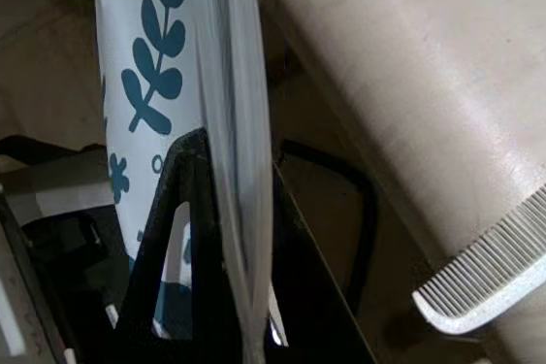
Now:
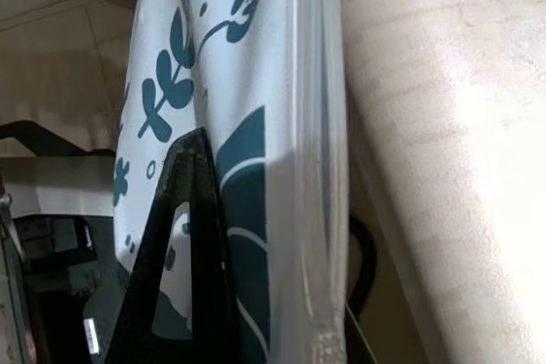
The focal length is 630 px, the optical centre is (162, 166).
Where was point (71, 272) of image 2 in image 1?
[87, 274]
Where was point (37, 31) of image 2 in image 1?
[9, 57]
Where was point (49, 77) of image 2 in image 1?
[29, 97]
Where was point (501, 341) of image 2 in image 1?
[437, 156]
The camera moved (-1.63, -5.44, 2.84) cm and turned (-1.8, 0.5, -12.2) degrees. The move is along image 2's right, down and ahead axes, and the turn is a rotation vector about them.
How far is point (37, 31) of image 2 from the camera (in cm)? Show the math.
In image 1: (9, 57)
Lens distortion: small
Without the rotation = (9, 57) rotated by (1.8, -0.5, 12.2) degrees = (31, 6)
Parallax in y = 6 - 31 = -25 px
Pixels from centre = 6 - 166 = -160 px
Depth = (focal length * move down - pixels from centre * move ahead) / parallax = (630 * (-5.44) - (-160) * 2.84) / (-25) = (-3427.2 - (-454.4)) / (-25) = -2972.8 / (-25) = 118.9 cm
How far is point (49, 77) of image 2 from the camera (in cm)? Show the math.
In image 1: (29, 97)
Lens distortion: small
Without the rotation = (29, 97) rotated by (1.8, -0.5, 12.2) degrees = (42, 50)
Parallax in y = 50 - 77 = -27 px
Pixels from centre = 50 - 166 = -116 px
Depth = (focal length * move down - pixels from centre * move ahead) / parallax = (630 * (-5.44) - (-116) * 2.84) / (-27) = (-3427.2 - (-329.44)) / (-27) = -3097.76 / (-27) = 114.7 cm
